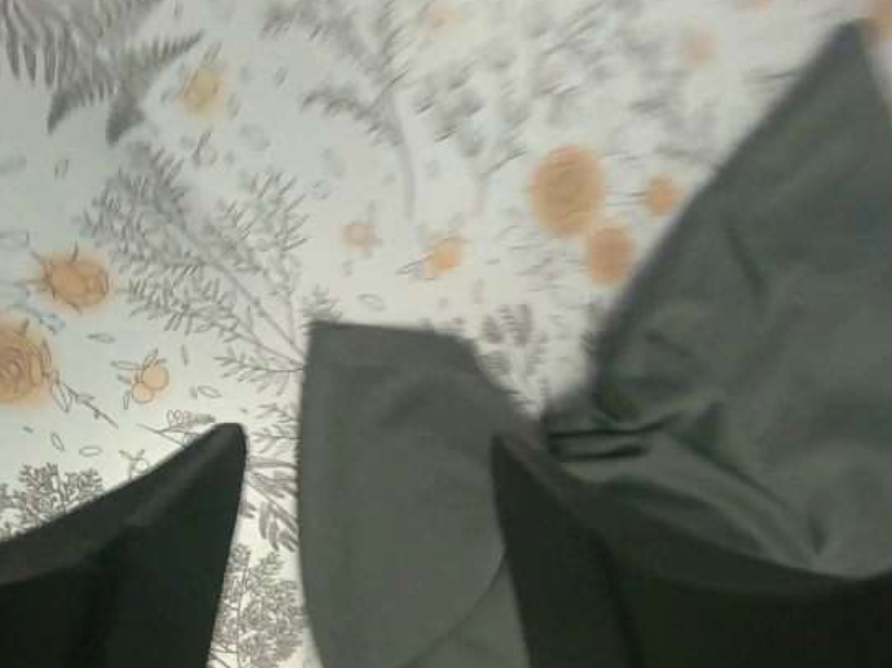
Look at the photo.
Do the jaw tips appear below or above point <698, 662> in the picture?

above

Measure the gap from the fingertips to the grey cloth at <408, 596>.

about 18.7 centimeters

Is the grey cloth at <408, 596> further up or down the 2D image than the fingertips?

down

